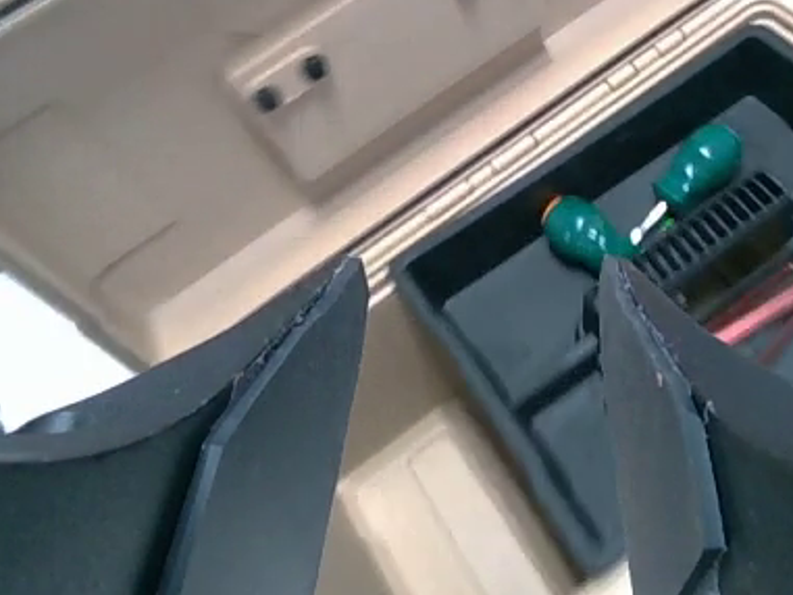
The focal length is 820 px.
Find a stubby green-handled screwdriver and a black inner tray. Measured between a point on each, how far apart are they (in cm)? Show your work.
Stubby green-handled screwdriver: pixel (704, 165), depth ≈ 48.5 cm
Black inner tray: pixel (485, 283), depth ≈ 49.9 cm
Difference across the image ≈ 14.9 cm
Depth difference = 49.9 − 48.5 = 1.4 cm
Distance = √(difference across the image² + depth difference²) = √(14.9² + 1.4²) = 15.0 cm
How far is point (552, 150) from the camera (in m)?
0.494
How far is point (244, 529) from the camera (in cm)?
8.4
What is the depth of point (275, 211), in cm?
47.3
